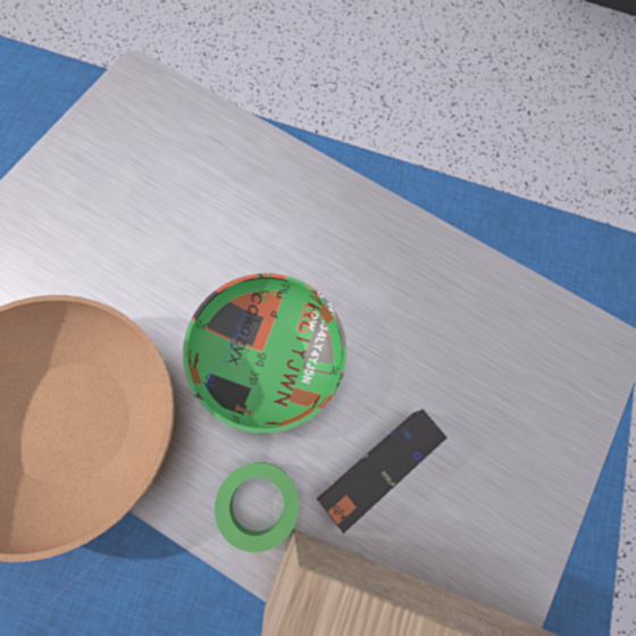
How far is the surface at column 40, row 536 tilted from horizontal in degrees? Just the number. 55
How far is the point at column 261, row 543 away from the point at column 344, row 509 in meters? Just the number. 0.051
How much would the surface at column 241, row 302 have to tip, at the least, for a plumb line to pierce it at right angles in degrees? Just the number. 37
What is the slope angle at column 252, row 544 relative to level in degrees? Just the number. 0
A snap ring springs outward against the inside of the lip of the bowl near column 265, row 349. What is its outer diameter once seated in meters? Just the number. 0.098
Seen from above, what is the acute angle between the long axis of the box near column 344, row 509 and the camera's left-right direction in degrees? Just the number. 39
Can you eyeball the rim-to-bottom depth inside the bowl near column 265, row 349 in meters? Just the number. 0.024
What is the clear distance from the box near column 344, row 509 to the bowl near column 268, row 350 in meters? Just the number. 0.040
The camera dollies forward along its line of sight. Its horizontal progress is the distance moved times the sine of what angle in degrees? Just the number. 17
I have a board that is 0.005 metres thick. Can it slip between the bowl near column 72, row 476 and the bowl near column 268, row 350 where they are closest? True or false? true
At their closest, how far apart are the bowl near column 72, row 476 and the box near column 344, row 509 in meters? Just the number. 0.092
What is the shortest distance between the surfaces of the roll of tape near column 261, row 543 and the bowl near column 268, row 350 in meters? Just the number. 0.018
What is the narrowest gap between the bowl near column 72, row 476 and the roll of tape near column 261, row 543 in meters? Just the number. 0.036
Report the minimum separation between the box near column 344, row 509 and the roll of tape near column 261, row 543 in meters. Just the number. 0.012
